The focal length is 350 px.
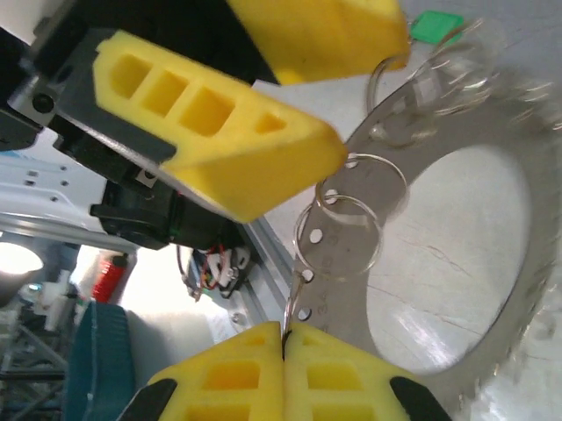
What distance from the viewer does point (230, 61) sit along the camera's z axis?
13.7 cm

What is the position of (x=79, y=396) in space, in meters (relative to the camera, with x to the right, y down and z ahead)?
(-0.370, 0.348, 0.640)

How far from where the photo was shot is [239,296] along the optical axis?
38.3 cm

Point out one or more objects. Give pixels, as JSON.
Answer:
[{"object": "flat silvery band", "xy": [334, 294]}]

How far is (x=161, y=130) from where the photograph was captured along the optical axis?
0.249ft

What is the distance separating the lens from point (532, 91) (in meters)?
0.199

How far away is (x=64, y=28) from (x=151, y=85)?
0.036m

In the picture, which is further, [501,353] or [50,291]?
[50,291]

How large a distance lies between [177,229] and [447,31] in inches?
12.43

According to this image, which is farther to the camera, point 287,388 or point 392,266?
point 392,266

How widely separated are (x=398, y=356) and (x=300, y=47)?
19.7 centimetres

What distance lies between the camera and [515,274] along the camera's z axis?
18.2cm

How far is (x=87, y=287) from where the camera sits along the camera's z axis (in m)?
0.803

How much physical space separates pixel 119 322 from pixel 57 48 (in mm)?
644

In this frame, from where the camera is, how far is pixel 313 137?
7.2cm

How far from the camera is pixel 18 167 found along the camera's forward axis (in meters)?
0.336

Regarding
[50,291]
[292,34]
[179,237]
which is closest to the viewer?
[292,34]

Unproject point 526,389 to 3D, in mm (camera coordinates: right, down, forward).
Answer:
(121, 87, 166)
